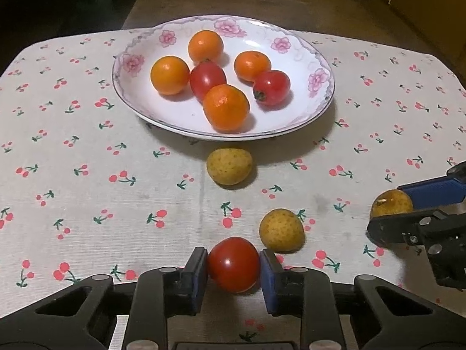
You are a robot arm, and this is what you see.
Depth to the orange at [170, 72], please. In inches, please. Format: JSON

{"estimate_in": 9.0}

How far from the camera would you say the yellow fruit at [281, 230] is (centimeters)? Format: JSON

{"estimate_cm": 17.4}

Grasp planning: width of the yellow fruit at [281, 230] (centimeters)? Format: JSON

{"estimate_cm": 2.7}

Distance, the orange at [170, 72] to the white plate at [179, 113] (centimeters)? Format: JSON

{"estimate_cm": 3.4}

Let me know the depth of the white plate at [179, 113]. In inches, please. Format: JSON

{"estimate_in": 9.4}

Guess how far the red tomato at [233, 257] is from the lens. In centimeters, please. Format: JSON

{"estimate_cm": 14.1}

